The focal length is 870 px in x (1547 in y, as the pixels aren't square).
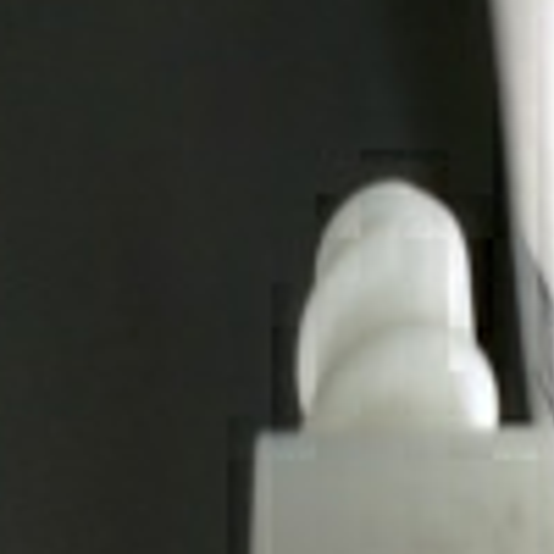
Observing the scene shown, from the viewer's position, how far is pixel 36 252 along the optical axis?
0.586 feet

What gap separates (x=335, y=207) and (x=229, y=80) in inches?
0.98

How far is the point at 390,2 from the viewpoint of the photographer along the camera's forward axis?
0.556 ft

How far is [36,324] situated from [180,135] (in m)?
0.036

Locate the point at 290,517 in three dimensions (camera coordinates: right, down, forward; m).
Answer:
(0.001, 0.012, 0.080)

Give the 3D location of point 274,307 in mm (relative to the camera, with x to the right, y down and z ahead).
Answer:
(-1, 3, 179)

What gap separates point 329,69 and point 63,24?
0.051m

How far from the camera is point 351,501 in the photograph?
0.263ft

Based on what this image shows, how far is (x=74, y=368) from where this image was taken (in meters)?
0.182

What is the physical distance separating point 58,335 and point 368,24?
2.79 inches

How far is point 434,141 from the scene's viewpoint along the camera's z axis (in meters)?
0.173

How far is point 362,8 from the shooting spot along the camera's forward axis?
170 mm

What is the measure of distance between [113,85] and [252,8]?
0.092 feet

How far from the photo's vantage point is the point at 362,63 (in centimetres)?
17.1

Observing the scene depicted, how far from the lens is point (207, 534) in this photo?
0.186 metres

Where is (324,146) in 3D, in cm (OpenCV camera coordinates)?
(0.9, -1.5, 17.4)

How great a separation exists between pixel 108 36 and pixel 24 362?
0.041 m

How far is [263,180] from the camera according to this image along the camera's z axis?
17.5 cm
